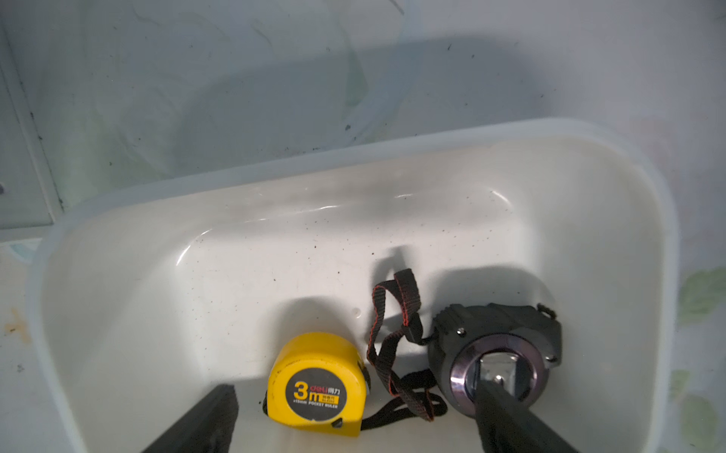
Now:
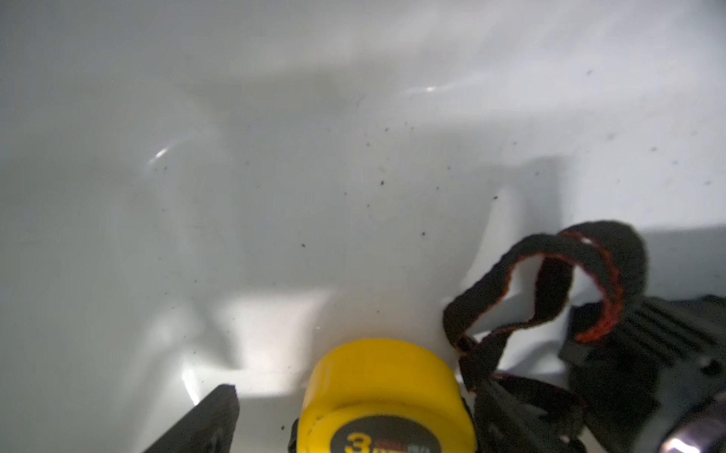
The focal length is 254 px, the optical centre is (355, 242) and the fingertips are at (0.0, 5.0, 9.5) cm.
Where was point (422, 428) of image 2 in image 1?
[334, 376]
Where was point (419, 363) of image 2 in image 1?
[335, 341]
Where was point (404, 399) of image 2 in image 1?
[323, 357]
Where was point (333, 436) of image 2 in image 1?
[287, 384]
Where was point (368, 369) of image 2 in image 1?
[308, 346]
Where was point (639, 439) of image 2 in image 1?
[441, 374]
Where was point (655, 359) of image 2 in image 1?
[441, 331]
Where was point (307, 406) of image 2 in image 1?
[273, 370]
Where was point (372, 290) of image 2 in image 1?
[313, 304]
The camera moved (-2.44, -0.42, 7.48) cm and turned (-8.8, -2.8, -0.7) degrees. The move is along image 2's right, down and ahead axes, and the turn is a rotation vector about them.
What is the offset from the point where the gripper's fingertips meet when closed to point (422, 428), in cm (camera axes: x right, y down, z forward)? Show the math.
Match in image 1: (334, 376)
Lens distortion: small
Corrected for the turn = (334, 376) rotated by (8.8, 2.8, 0.7) degrees = (346, 329)
Disparity in y = 329 - 428 = -99 px
Pixels from centre = 329 - 242 = 87 px
Depth = (focal length · move down - pixels from centre · move ahead) / disparity = (254 · (-0.42) - 87 · 7.48) / (-99) = (-106.68 - 650.76) / (-99) = -757.44 / (-99) = 7.7 cm
Right of the camera ≈ 2.0 cm
Down from the camera ≈ 5.2 cm
Offset = (right, down, depth) - fingertips = (2.0, 5.2, 7.7) - (0.0, 5.0, 9.5) = (2.0, 0.2, -1.8) cm
Would closing now pinch that exact spot? maybe
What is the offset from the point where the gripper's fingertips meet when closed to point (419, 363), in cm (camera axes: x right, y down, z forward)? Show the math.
Match in image 1: (335, 341)
Lens distortion: small
Corrected for the turn = (335, 341) rotated by (8.8, 2.8, 0.7) degrees = (347, 298)
Disparity in x = 347 - 419 = -72 px
Pixels from centre = 347 - 355 = -8 px
Depth = (focal length · move right - pixels from centre · move ahead) / disparity = (254 · (-2.44) - (-8) · 7.48) / (-72) = (-619.76 - (-59.84)) / (-72) = -559.92 / (-72) = 7.8 cm
Right of the camera ≈ 2.0 cm
Down from the camera ≈ 3.5 cm
Offset = (right, down, depth) - fingertips = (2.0, 3.5, 7.8) - (0.0, 5.0, 9.5) = (2.0, -1.5, -1.7) cm
Would closing now pinch that exact spot? no
